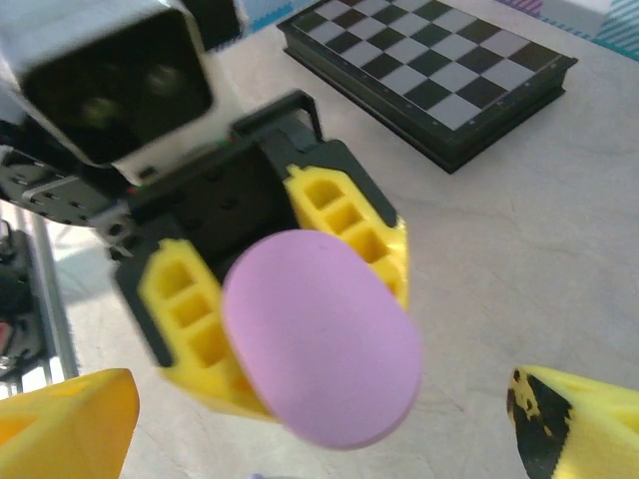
The camera sees the case at (319,339) at a depth of 9.7cm.
In this photo, of pixel (541,211) and pixel (297,154), the one closer to the camera is pixel (297,154).
The distance from the camera to pixel (203,312) is 12.0cm.
The distance from the camera to pixel (377,147) is 46.6cm.
The depth at pixel (135,49) is 8.8cm.
Pixel (428,110) sits 42.4cm from the camera.
